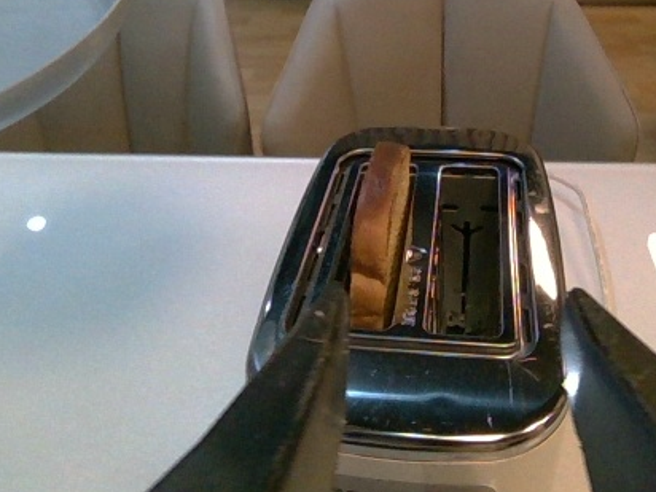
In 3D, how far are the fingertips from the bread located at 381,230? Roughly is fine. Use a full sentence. The gap from the gripper tips to the bread located at 381,230 is around 8 in.
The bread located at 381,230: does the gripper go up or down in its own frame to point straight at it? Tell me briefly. It's down in the gripper's frame.
